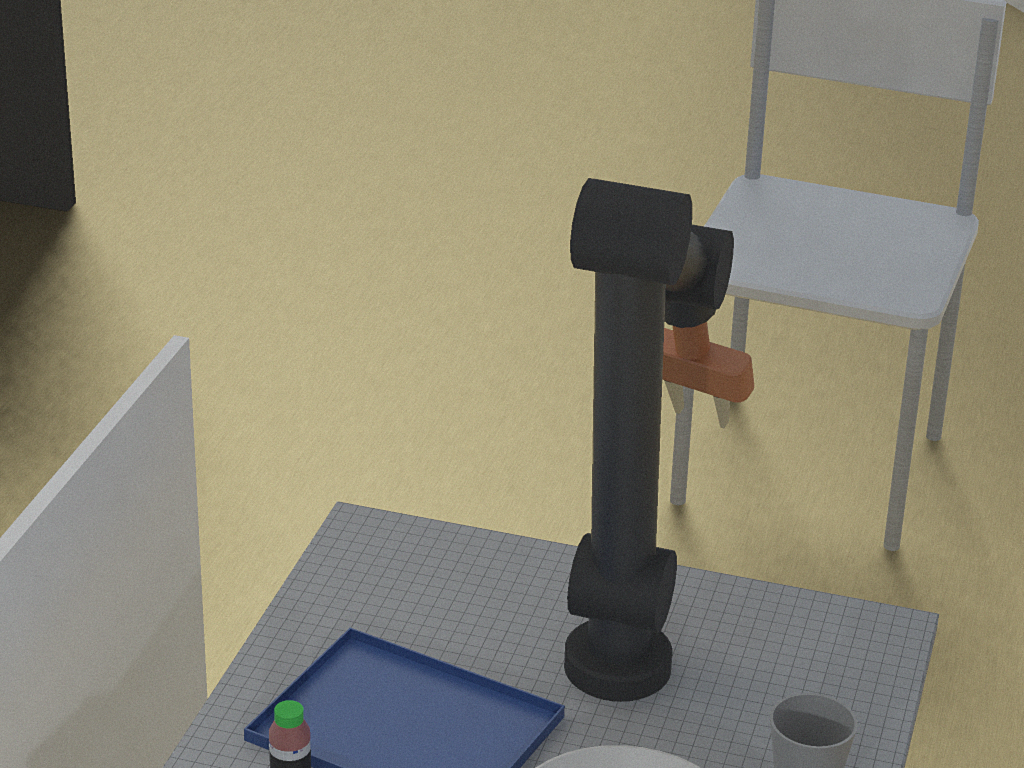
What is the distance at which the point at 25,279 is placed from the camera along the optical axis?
481.0 cm

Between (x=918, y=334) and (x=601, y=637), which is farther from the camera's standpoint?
(x=918, y=334)

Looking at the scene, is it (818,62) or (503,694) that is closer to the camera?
(503,694)

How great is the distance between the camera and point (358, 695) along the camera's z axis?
2630 millimetres

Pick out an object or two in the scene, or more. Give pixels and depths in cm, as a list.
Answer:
- tray (408,711): 260.8 cm

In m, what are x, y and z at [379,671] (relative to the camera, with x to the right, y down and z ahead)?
(-0.149, 0.322, 2.668)

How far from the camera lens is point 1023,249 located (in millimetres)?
5034

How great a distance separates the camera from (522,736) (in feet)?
8.450

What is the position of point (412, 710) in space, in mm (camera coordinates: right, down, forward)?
(-109, 358, 2609)

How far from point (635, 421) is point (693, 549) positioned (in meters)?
1.623

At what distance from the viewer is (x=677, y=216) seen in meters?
2.305

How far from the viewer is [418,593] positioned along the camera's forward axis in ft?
9.199

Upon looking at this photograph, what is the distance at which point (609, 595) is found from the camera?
2.583 metres

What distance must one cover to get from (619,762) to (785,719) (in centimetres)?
18.1

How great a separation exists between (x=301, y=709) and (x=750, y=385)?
2.288ft

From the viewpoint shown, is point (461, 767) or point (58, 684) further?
point (58, 684)

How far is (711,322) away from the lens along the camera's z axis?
186.10 inches

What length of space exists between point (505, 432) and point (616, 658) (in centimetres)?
173.5
